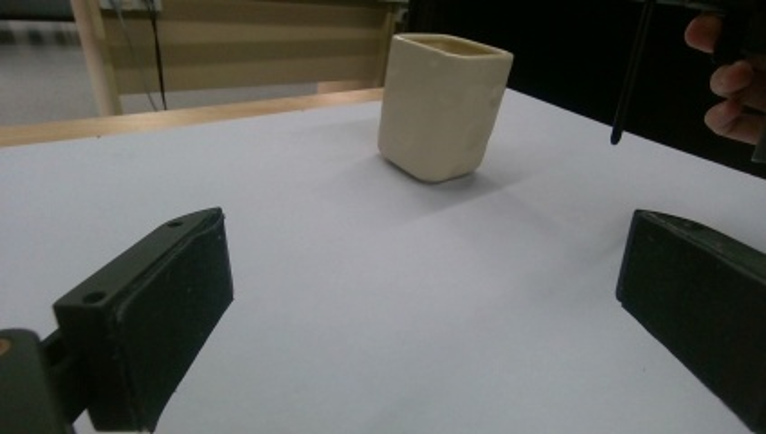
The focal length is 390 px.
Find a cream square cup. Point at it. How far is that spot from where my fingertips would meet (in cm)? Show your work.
Where the fingertips would meet: pixel (418, 239), depth: about 11.2 cm
Cream square cup: pixel (448, 71), depth: about 28.3 cm
Forward = object depth - fingertip depth = 28.3 - 11.2 = 17.1 cm
Right of the fingertips: about 3.8 cm
Down from the fingertips: about -11.1 cm
Distance = sqrt(forward^2 + right^2 + down^2) = sqrt(17.1^2 + 3.8^2 + (-11.1)^2) = 20.7 cm
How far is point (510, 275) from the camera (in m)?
0.25
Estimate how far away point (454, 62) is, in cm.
27.8
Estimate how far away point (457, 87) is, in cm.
28.7
